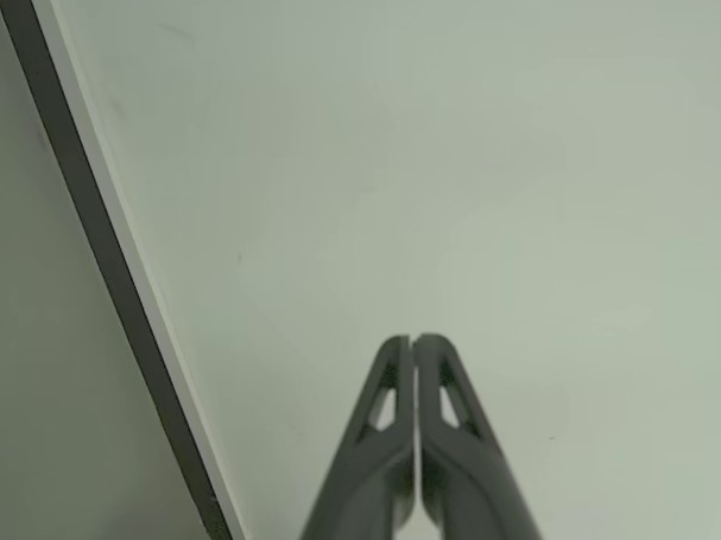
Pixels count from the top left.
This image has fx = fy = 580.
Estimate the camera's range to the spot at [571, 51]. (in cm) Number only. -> 62.1
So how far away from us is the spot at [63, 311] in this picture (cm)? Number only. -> 73.9
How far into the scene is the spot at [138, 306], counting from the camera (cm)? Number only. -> 82.7
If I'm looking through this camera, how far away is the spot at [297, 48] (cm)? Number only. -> 66.3
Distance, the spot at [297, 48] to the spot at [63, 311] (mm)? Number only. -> 430
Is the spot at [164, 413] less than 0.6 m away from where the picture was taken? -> nope
